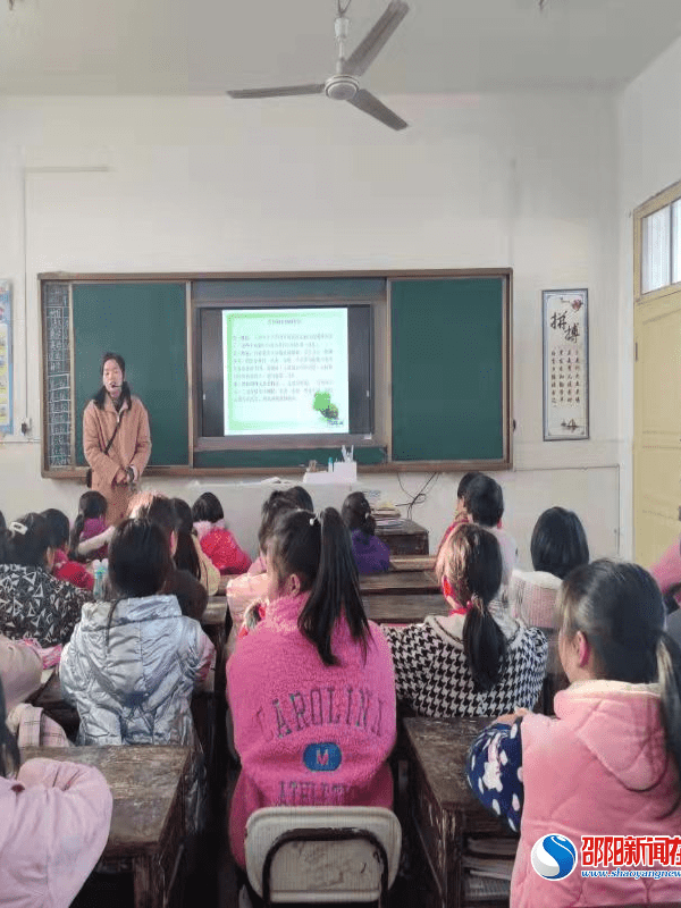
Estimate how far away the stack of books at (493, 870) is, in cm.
130.0
